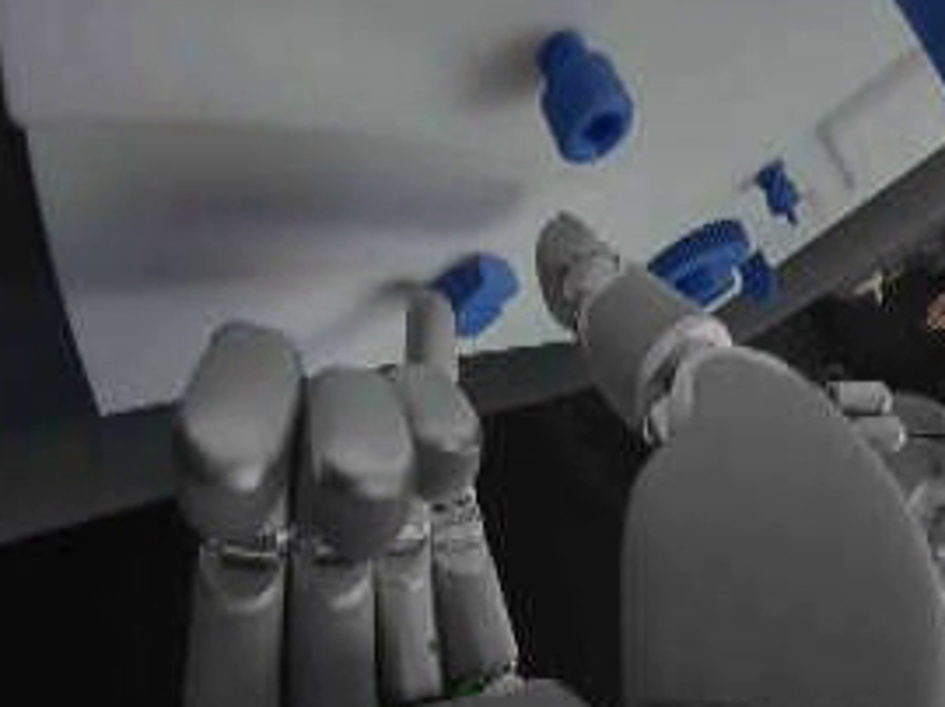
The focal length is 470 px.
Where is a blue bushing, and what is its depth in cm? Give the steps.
Pixel: (586, 103)
Opposite edges: (551, 36), (607, 149)
Apparent size = sqrt((607 - 551)**2 + (149 - 36)**2) = 126 px
Real size ~ 1.7 cm
Depth = focal length * real size / apparent size = 470 * 1.7 / 126 = 6.3 cm
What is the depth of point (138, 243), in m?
0.074
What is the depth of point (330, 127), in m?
0.067
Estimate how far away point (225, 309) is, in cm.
11.0
